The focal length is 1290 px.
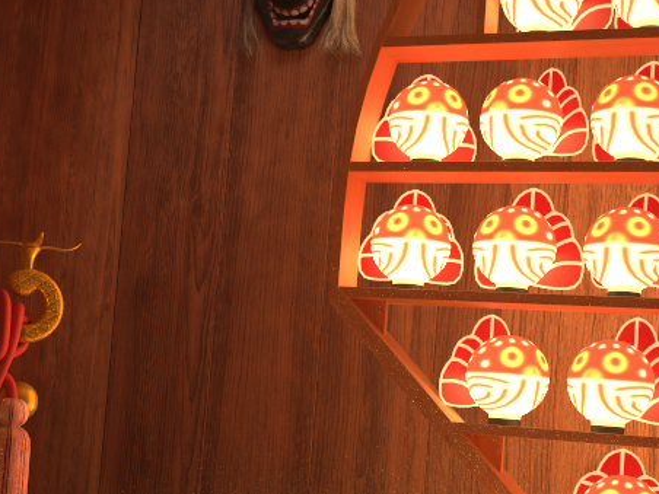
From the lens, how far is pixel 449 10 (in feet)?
9.61

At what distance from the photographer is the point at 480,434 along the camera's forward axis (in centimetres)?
217

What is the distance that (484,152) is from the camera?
285 centimetres

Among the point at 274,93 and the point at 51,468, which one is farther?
the point at 274,93

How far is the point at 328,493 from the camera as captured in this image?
2.85 metres

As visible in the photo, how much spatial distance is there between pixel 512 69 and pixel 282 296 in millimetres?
717

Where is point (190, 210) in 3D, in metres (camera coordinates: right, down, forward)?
(-0.33, -0.09, 3.07)

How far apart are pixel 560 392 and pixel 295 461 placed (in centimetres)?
61

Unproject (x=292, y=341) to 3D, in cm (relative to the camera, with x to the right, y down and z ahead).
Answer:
(-9, 22, 293)

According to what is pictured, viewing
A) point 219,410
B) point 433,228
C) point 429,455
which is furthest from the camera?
point 219,410

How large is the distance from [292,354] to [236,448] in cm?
25

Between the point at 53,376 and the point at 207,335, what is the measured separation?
38 cm

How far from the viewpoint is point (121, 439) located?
9.96 feet

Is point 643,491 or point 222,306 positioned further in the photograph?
point 222,306

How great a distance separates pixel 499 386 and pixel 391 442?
741 millimetres

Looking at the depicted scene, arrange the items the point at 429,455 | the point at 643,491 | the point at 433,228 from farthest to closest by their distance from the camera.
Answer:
the point at 429,455 → the point at 433,228 → the point at 643,491

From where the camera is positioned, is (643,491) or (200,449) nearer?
(643,491)

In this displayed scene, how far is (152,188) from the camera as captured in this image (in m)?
3.11

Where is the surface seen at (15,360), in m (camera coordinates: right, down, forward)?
(-0.67, 0.24, 2.70)

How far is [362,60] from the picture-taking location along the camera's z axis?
2981 mm

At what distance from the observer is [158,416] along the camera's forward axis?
9.89 feet

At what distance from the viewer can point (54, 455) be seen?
2.85 meters

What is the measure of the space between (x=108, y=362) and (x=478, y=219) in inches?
37.4
